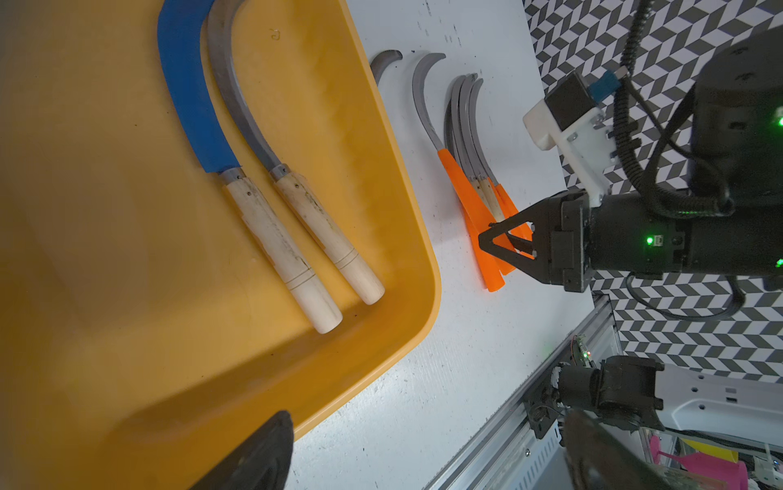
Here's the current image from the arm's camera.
(1) Would a left-to-right scan of this photo reach the orange handle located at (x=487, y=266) before the blue-bladed sickle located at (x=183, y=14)?
Solution: No
(2) Asked to hand over the right-hand one of the two as seen in the picture, which would you give, the orange handle or the blue-bladed sickle?
Solution: The orange handle
(3) Would the orange handle need a longer hook than the blue-bladed sickle to pull it in to the camera?
Solution: Yes
